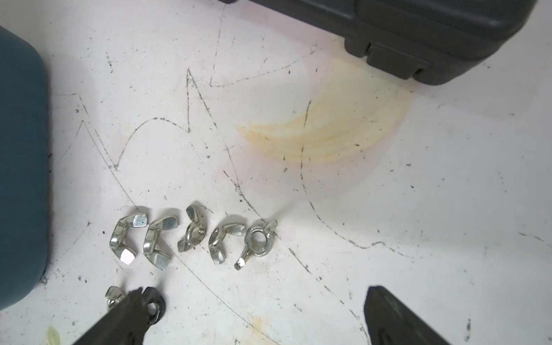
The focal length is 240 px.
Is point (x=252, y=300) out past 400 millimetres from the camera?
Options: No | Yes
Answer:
No
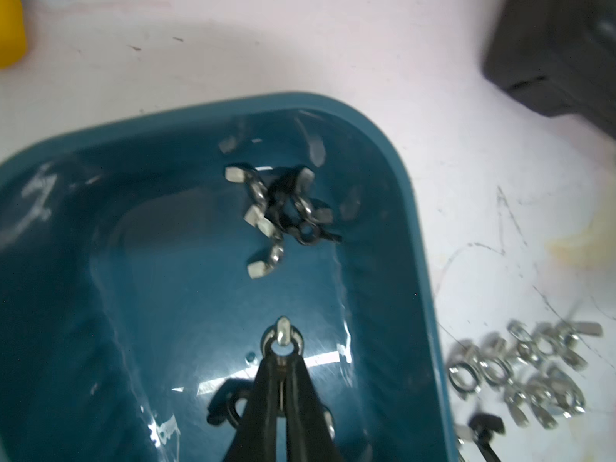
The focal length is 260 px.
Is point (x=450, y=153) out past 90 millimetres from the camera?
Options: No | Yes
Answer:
Yes
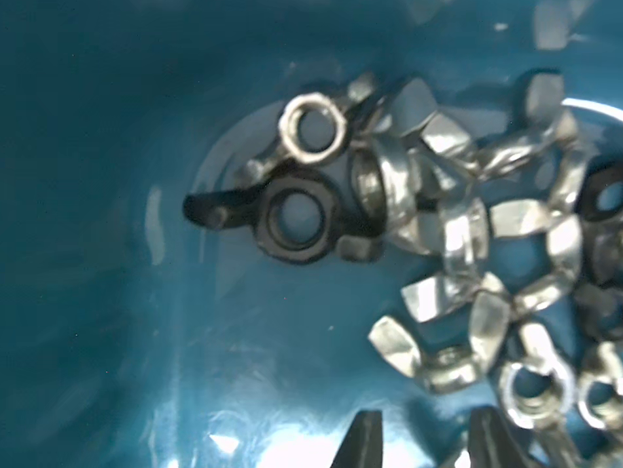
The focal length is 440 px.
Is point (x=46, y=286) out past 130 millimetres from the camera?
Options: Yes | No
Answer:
No
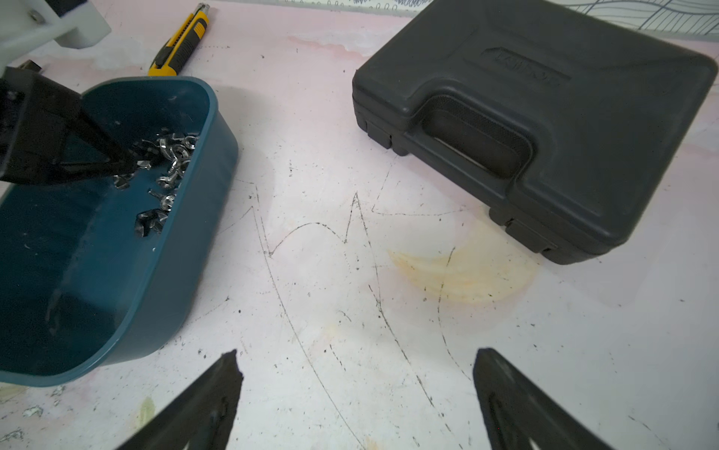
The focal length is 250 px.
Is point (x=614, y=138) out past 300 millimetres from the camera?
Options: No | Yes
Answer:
No
